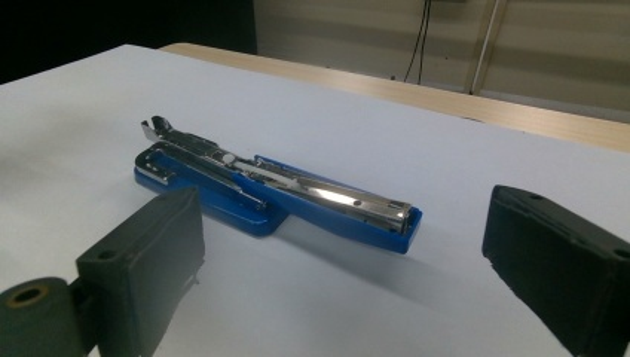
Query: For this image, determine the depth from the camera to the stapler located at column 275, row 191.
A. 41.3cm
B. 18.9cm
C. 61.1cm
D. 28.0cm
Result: B
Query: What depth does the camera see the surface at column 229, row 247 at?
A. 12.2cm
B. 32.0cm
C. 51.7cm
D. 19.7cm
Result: D
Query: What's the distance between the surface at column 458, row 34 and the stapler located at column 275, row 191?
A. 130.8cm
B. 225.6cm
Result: A
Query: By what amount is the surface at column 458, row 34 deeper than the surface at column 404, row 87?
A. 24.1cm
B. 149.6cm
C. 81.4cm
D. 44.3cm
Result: C
